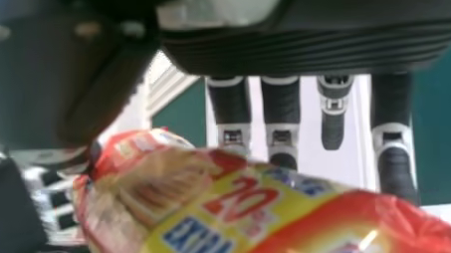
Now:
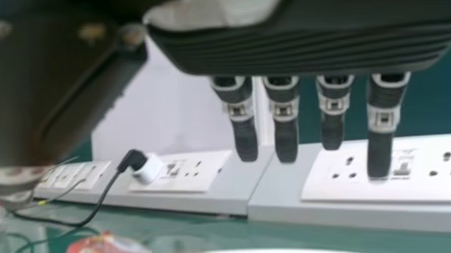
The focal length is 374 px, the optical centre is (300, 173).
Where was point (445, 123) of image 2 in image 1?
out of view
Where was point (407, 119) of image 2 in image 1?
out of view
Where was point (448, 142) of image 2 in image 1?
out of view
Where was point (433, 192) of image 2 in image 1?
out of view
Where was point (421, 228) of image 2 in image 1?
out of view
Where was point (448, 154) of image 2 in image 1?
out of view
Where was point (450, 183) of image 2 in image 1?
out of view
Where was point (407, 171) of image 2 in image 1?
out of view
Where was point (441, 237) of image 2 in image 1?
out of view
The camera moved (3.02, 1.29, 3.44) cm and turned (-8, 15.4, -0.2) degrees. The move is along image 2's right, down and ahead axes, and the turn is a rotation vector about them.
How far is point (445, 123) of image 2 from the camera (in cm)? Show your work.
Match in image 1: out of view, so can't triangulate
Estimated depth ≈ 44.0 cm
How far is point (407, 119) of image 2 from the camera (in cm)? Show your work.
Match in image 1: out of view, so can't triangulate
Estimated depth ≈ 46.5 cm
